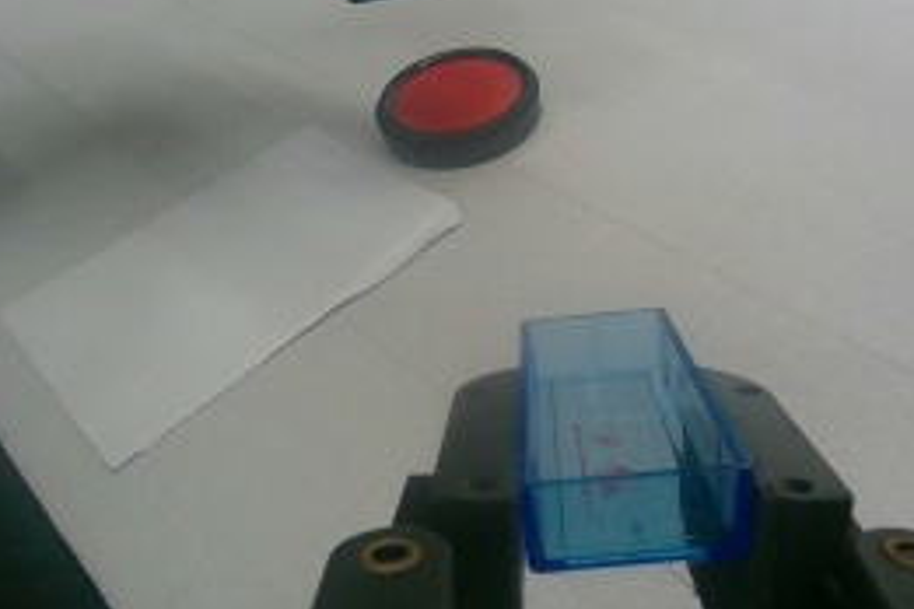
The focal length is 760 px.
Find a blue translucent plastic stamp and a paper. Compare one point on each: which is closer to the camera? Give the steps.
Blue translucent plastic stamp: at (635, 477), depth ≈ 8.1 cm
Paper: at (166, 316), depth ≈ 27.6 cm
Compare the depths: 8.1 < 27.6
Answer: blue translucent plastic stamp
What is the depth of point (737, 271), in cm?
25.1
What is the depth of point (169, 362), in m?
0.262
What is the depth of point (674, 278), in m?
0.254
